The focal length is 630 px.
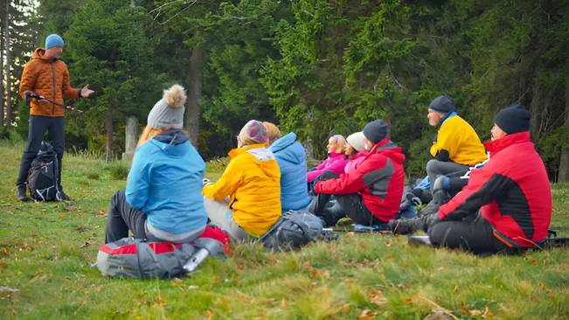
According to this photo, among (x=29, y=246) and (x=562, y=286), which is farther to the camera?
(x=29, y=246)

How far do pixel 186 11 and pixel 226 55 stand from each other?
240 cm

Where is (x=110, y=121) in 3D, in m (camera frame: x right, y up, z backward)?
(-6.91, 1.51, -25.16)

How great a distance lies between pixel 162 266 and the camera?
5.24 meters

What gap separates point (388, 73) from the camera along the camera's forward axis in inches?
655

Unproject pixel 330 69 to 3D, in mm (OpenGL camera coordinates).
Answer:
(1369, 2673, -18703)

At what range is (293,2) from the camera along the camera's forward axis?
59.6ft

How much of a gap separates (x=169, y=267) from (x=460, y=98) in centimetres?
1463

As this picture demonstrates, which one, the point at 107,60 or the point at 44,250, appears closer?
the point at 44,250

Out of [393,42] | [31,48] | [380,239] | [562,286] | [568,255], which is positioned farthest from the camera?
[31,48]

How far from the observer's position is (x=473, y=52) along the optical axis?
2114cm

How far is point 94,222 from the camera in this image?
834 cm

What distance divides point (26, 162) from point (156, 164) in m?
5.11

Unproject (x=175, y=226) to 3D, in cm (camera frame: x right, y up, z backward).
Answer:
(-93, -57, -538)

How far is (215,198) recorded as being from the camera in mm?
6309

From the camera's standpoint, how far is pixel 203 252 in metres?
5.45

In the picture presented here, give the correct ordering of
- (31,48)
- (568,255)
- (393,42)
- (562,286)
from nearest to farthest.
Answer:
1. (562,286)
2. (568,255)
3. (393,42)
4. (31,48)

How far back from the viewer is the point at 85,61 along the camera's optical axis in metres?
23.3

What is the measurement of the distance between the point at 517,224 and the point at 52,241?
4787 mm

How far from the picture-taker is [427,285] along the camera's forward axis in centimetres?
446

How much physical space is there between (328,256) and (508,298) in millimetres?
1595

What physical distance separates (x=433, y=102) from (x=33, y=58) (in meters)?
5.90
